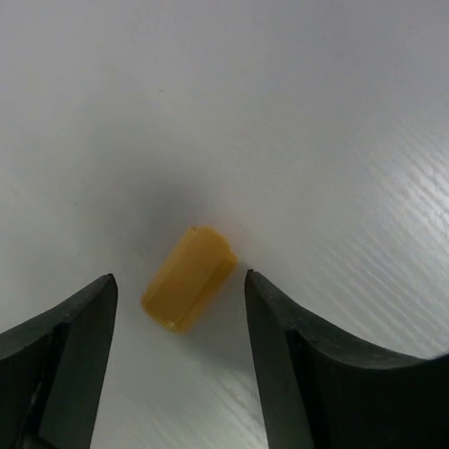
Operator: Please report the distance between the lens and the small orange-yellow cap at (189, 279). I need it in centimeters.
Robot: 14.1 centimeters.
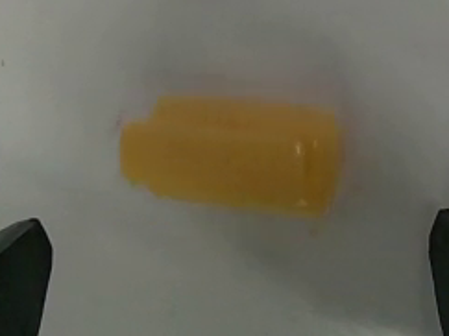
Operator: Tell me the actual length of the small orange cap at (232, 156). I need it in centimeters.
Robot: 4.8 centimeters.
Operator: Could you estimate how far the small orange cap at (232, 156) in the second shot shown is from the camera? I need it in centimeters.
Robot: 14.9 centimeters.
